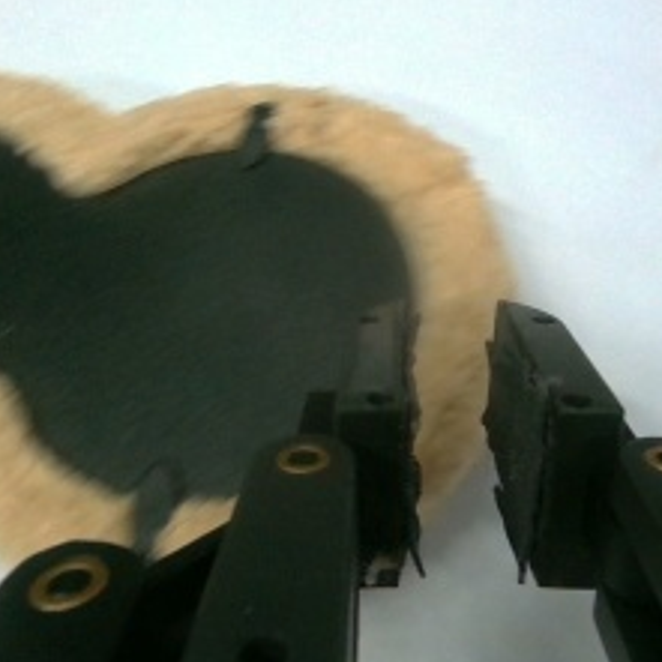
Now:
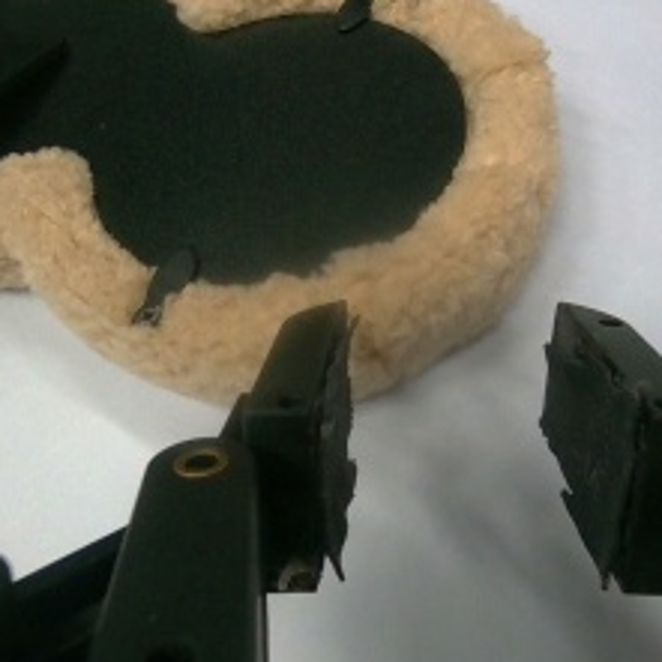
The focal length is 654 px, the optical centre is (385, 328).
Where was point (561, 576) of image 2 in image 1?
out of view
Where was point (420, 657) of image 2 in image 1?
out of view
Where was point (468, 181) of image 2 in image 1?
moved
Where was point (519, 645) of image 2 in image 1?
out of view
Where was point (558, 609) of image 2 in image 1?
out of view
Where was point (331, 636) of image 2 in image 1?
out of view
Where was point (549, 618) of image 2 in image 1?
out of view
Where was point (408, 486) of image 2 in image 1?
out of view
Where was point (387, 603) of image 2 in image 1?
out of view
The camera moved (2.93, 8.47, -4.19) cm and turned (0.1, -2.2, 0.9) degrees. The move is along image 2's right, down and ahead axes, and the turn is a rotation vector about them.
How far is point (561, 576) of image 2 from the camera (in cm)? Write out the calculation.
Same point in image 1: out of view, so can't triangulate
Depth by eye: about 12.2 cm
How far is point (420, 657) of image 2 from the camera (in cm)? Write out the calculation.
Same point in image 1: out of view, so can't triangulate
Depth by eye: about 11.8 cm
